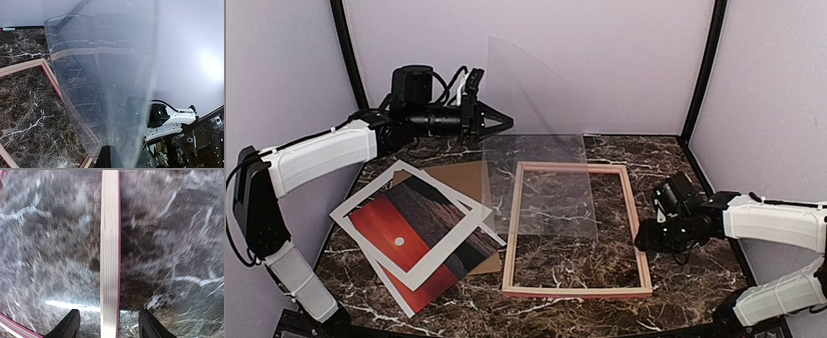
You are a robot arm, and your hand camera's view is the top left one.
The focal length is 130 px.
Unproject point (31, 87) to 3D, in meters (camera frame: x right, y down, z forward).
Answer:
(-0.275, 0.013, 0.385)

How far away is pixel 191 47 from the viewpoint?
0.597 meters

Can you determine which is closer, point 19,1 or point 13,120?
point 13,120

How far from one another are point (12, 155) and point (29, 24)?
1.816 feet

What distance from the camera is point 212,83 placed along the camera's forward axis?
62.1 cm

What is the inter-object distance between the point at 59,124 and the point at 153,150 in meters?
0.907

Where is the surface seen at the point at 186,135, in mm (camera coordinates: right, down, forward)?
(540, 369, 773)

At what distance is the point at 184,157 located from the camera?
3198mm

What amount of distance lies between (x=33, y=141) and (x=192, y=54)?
0.805m

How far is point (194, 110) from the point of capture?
0.522 meters

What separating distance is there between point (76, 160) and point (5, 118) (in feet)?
0.895

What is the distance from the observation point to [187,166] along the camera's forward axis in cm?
288.0

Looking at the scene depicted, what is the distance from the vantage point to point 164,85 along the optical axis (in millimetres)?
711

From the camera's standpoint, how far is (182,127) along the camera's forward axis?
1.773ft

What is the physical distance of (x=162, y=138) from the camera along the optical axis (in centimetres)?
81.4

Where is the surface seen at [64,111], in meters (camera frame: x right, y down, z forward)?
(-0.182, 0.105, 0.463)

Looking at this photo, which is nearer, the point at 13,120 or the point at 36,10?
the point at 13,120

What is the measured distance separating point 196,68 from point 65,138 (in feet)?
2.410

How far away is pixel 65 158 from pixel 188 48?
76.1cm

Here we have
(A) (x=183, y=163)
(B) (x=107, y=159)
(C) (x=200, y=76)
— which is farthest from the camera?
(A) (x=183, y=163)

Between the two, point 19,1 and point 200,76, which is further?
point 200,76

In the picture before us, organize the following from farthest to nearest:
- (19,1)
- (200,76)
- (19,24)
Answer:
1. (200,76)
2. (19,24)
3. (19,1)

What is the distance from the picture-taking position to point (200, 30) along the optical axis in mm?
549
